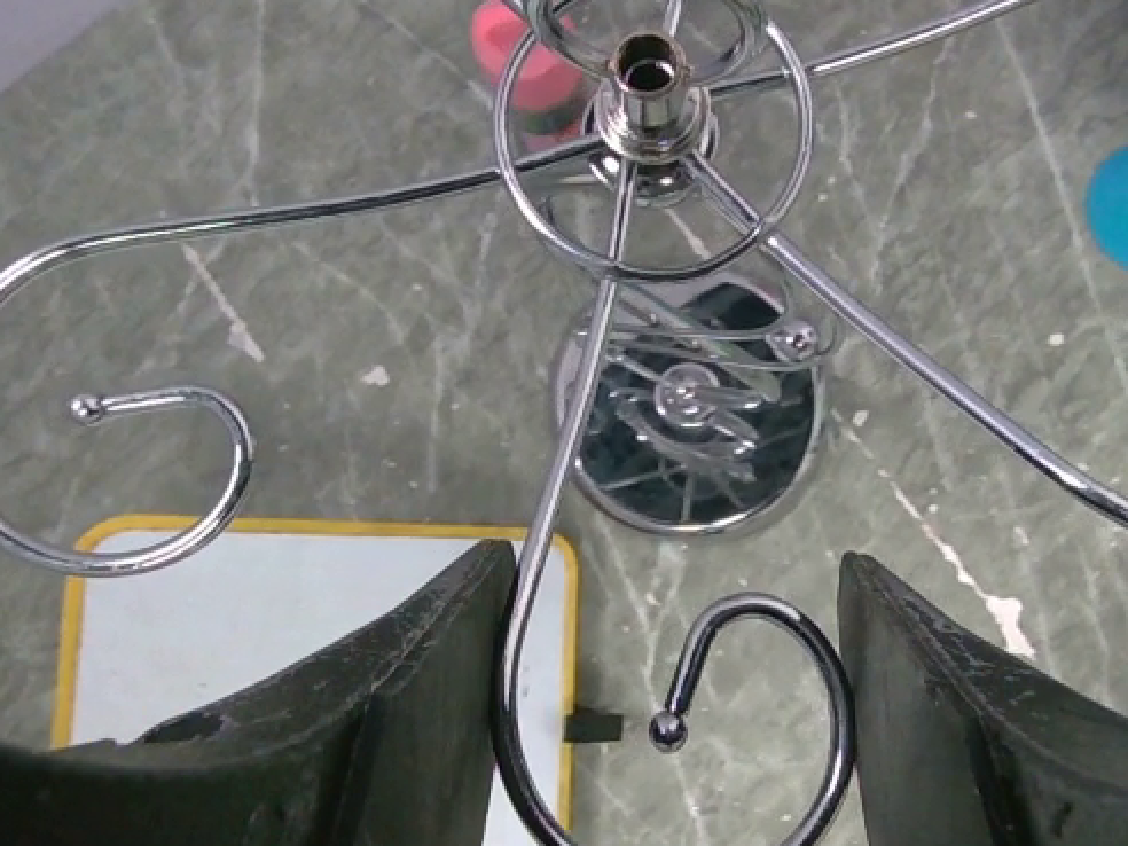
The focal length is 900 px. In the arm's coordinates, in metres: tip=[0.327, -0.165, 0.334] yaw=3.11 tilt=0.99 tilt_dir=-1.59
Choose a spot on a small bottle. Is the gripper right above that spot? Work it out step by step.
Small bottle: at (551, 90)
Going straight down, the gripper lands at: (715, 558)
Error right in the image ~ -0.070 m
Error up in the image ~ 0.200 m
Image right, in the arm's axes = (cos(yaw), sin(yaw)) = (cos(3.11), sin(3.11)) = (-1.000, 0.032)
Image up, in the arm's axes = (-sin(yaw), cos(yaw)) = (-0.032, -1.000)
Move = error right * image right + error up * image up = -0.070 * (-1.000, 0.032) + 0.200 * (-0.032, -1.000) = (0.064, -0.202) m
Goal = tip + move = (0.327, -0.165) + (0.064, -0.202) = (0.391, -0.367) m
Distance to move = sqrt(0.064**2 + (-0.202)**2) = 0.212 m
Lined up (within 0.02 m)? 0.212 >= 0.02, so no
